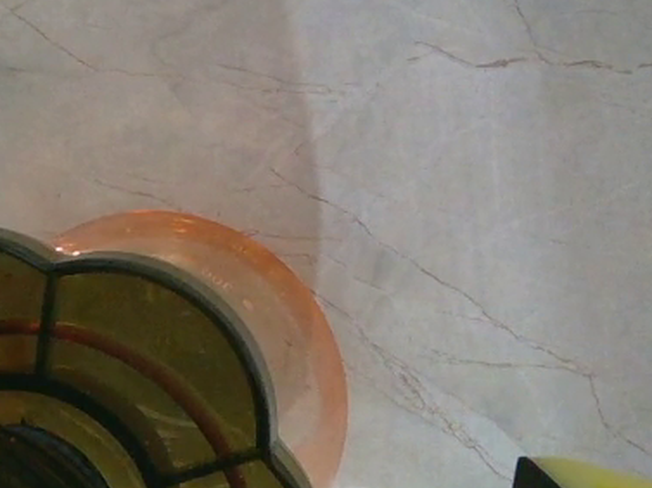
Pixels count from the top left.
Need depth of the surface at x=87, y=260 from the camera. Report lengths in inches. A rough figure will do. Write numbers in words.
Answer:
Four inches
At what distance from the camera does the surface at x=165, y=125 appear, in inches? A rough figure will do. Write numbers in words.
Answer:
Seven inches
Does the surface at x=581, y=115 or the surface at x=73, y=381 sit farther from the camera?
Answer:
The surface at x=581, y=115
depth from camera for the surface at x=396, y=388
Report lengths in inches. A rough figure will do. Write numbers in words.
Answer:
Eight inches
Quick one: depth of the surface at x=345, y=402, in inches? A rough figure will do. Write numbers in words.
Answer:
Eight inches
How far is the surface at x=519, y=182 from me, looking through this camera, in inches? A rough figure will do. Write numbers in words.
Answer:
Eight inches
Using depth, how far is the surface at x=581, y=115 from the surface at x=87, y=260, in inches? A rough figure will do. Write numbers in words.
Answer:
Six inches
